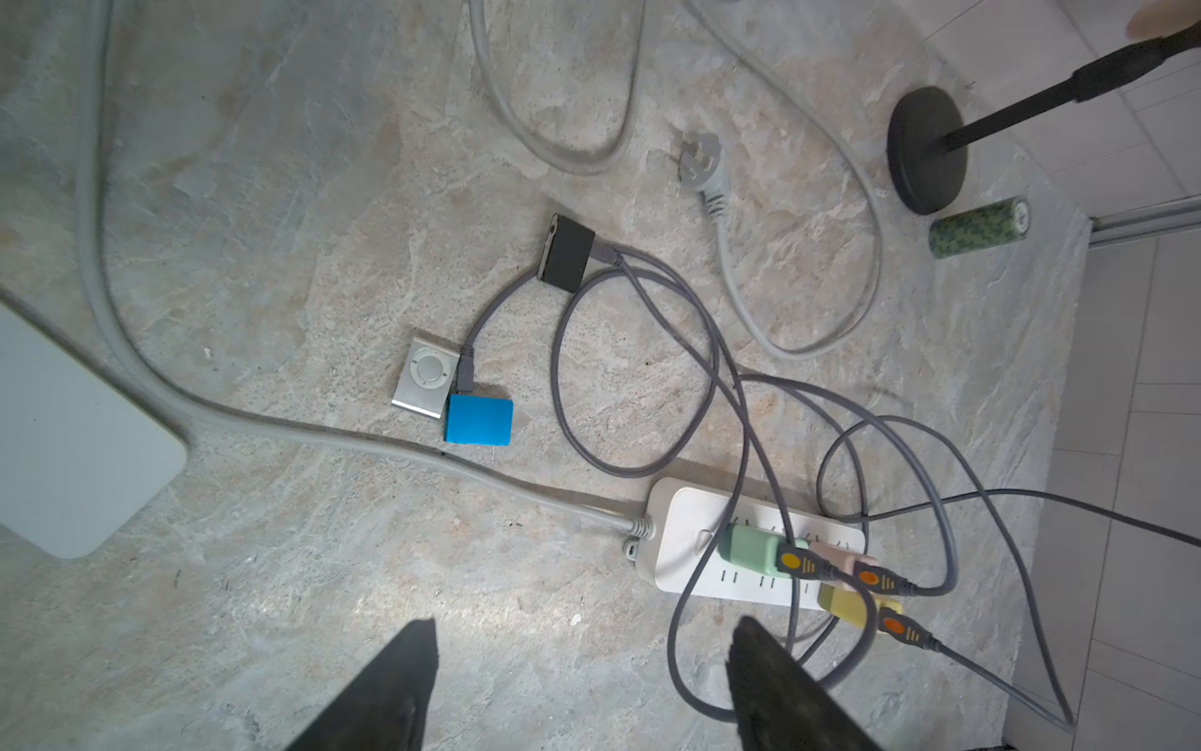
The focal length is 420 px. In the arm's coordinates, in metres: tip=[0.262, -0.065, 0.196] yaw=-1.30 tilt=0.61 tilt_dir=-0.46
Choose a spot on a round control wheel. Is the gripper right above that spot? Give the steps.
Round control wheel: pixel (431, 363)
Spot straight below the gripper: (459, 475)
Offset right in the image ≈ -0.017 m
Offset up in the image ≈ 0.064 m
Image right, in the arm's axes = (cos(yaw), sin(yaw)) = (cos(-1.30), sin(-1.30)) = (0.267, -0.964)
Image up, in the arm's axes = (-sin(yaw), cos(yaw)) = (0.964, 0.267)
Move = offset right × image right + offset up × image up = -0.017 × (0.267, -0.964) + 0.064 × (0.964, 0.267) = (0.057, 0.033) m
New position = tip + move = (0.262, -0.065) + (0.057, 0.033) = (0.319, -0.032) m
Length of the move = √(0.057² + 0.033²) = 0.066 m
Lined up (within 0.02 m)? 0.066 ≥ 0.02, so no
